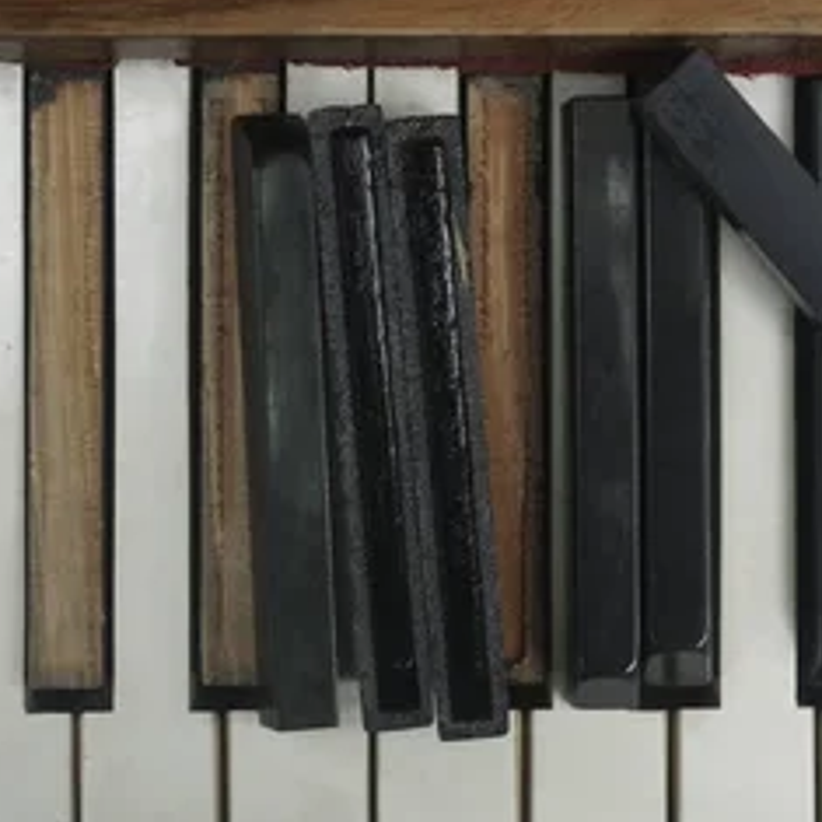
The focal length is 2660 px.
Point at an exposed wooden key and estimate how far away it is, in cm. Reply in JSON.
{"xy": [64, 393], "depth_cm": 41.6}
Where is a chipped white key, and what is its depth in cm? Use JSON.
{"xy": [152, 610], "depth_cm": 41.8}
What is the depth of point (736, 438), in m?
0.418
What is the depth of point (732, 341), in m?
0.418
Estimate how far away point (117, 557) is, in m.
0.417
